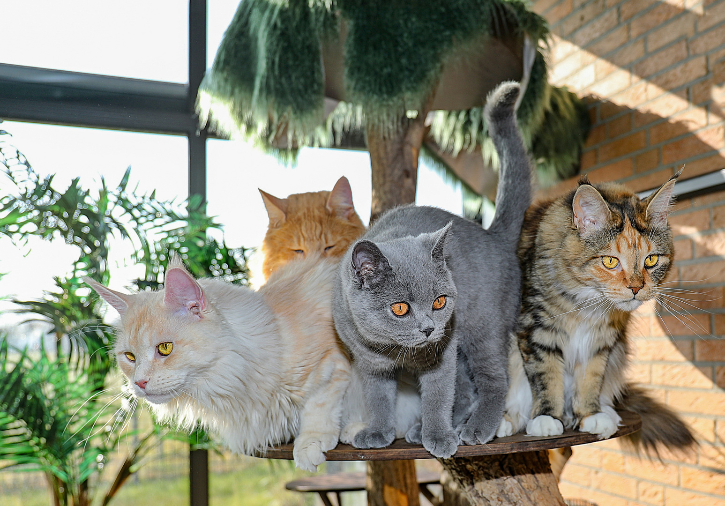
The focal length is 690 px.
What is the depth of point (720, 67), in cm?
155.6
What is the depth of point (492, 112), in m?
0.99
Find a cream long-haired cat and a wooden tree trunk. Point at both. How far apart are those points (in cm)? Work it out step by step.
Cream long-haired cat: pixel (240, 357), depth ≈ 85.4 cm
Wooden tree trunk: pixel (501, 480), depth ≈ 102.0 cm
Offset across the image ≈ 41.1 cm
Depth offset = 102.0 - 85.4 = 16.6 cm
Distance = √(offset across the image² + depth offset²) = √(41.1² + 16.6²) = 44.3 cm
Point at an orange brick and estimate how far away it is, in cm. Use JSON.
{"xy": [682, 375], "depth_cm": 166.2}
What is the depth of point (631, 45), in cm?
184.2
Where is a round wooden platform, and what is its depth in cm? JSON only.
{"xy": [469, 451], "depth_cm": 84.4}
